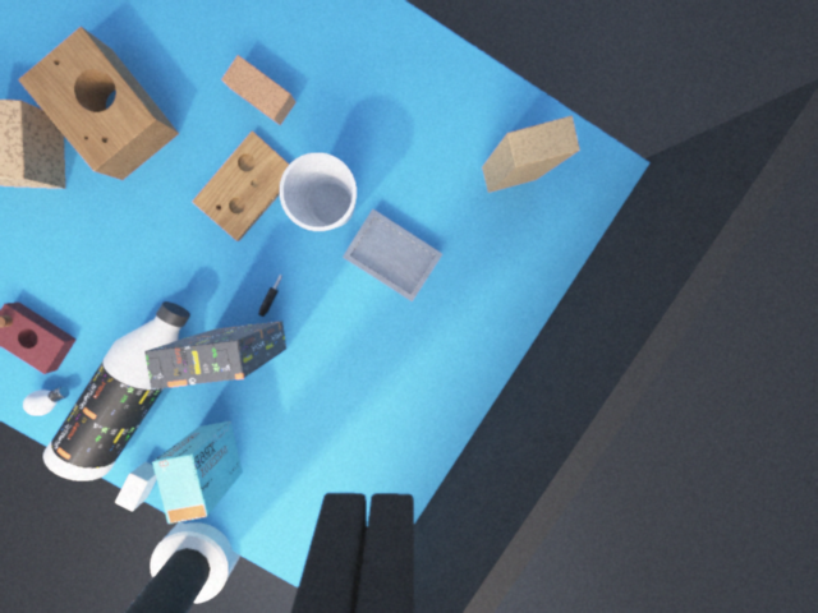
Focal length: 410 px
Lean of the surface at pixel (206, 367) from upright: 90 deg
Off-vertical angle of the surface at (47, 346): 90 deg
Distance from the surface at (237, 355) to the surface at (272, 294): 5 inches
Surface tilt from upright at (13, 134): 90 deg
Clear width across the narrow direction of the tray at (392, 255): 2 inches
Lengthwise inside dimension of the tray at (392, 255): 3 inches
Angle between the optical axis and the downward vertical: 5 deg
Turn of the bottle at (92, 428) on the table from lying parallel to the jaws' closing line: 56 deg
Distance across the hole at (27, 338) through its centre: 1 inch
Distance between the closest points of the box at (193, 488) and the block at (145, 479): 2 inches
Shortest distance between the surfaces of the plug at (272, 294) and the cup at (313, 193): 3 inches
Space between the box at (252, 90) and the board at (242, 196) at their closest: 1 inch
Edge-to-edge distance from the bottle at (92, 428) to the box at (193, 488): 2 inches
